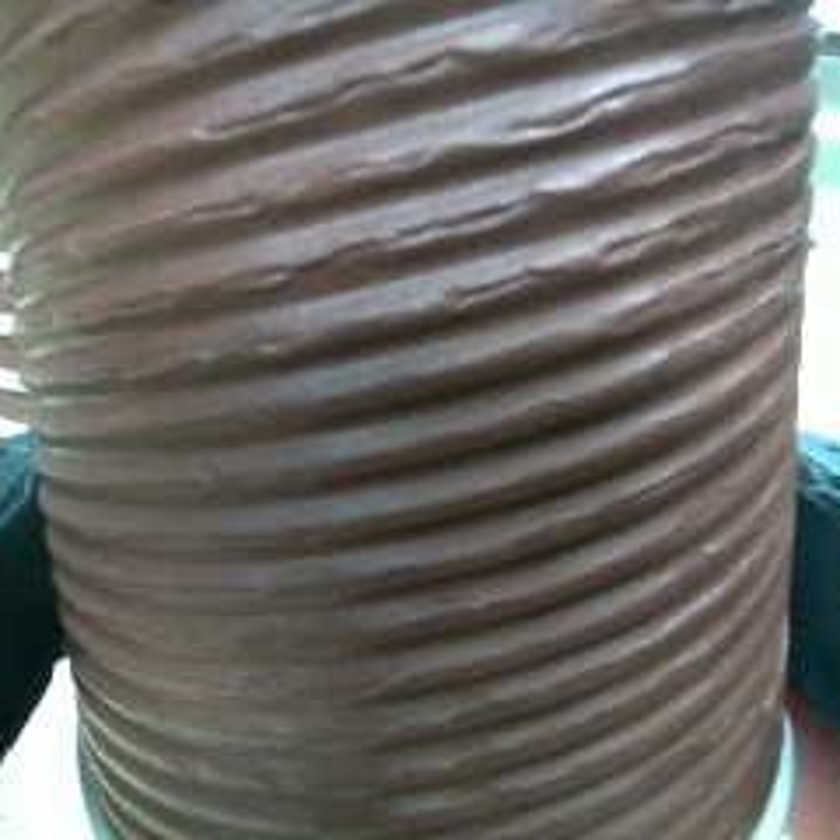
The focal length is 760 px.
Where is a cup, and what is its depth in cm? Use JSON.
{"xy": [411, 351], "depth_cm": 4.9}
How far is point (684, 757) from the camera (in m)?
0.06
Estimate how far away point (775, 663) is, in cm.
6.8
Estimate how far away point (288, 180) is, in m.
0.05
